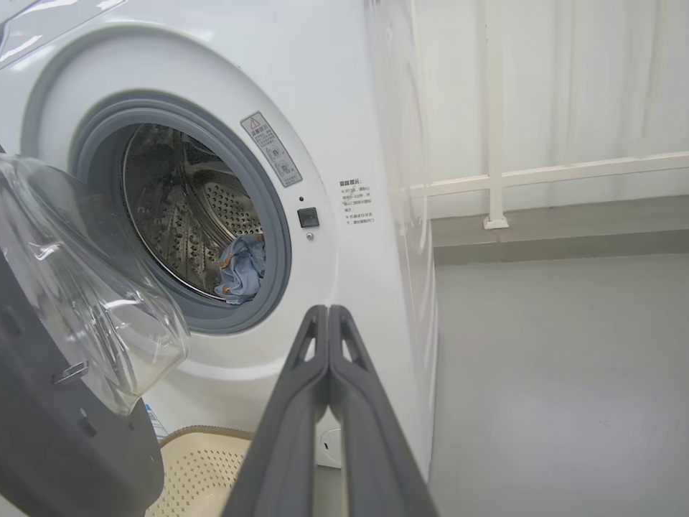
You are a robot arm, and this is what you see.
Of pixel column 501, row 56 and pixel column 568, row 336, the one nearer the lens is pixel column 568, row 336.
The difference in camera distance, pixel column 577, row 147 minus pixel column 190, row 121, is 66 centimetres.
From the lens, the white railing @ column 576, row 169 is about 101 centimetres away.
